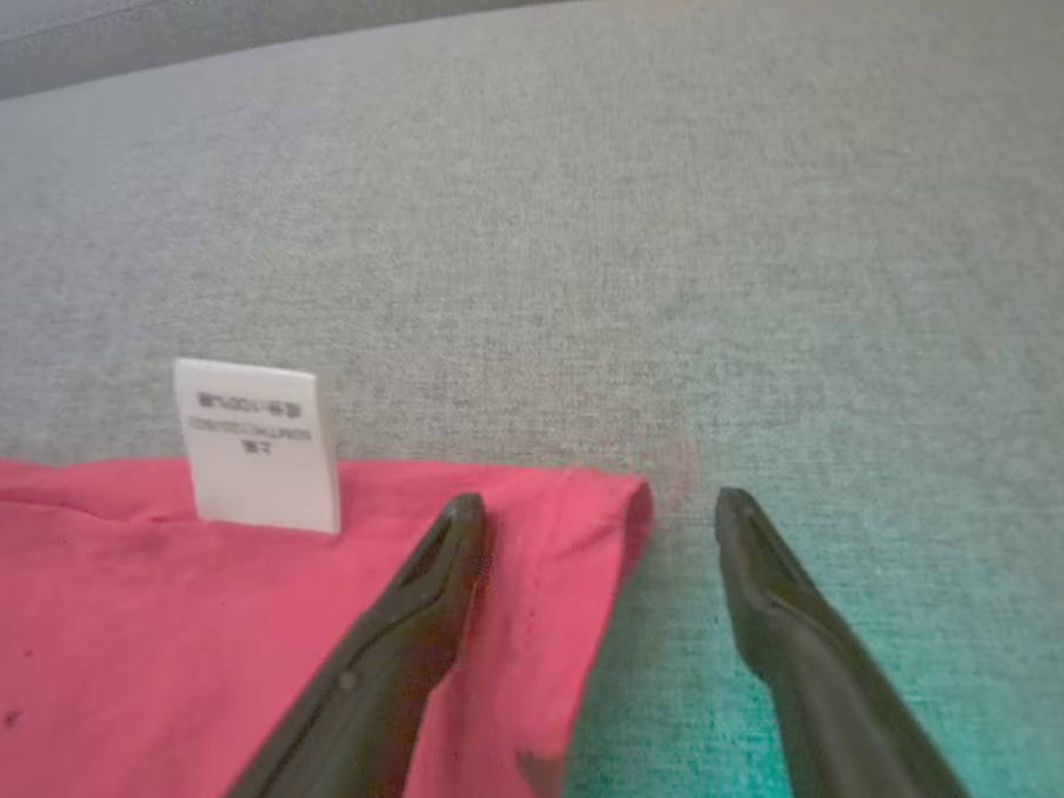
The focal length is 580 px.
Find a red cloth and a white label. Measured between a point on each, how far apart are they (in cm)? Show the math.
Red cloth: at (78, 650), depth ≈ 10.4 cm
White label: at (258, 445), depth ≈ 10.0 cm
Gap across the image ≈ 5.4 cm
Depth gap = 10.4 − 10.0 = 0.4 cm
Distance = √(gap across the image² + depth gap²) = √(5.4² + 0.4²) = 5.4 cm
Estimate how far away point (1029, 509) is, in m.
0.107
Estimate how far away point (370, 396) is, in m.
0.127
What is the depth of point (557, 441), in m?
0.119
